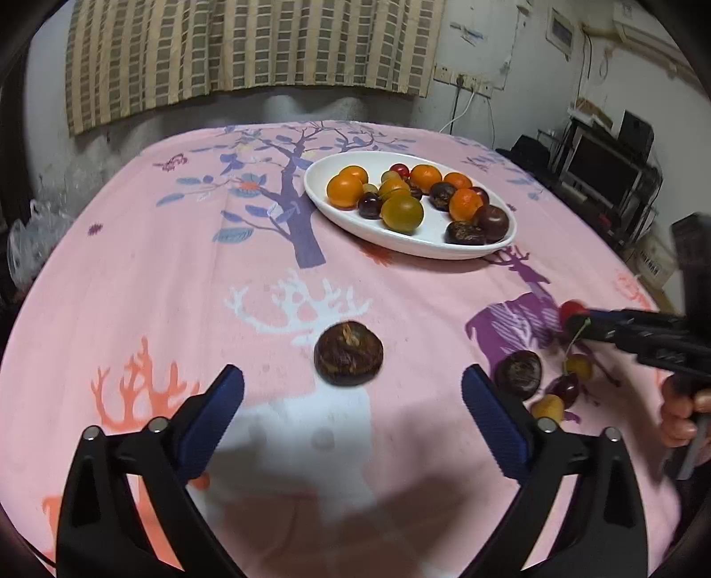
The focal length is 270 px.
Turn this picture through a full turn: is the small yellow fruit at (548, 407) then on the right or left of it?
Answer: right
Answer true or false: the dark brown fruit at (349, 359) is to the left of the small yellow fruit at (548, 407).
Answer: true
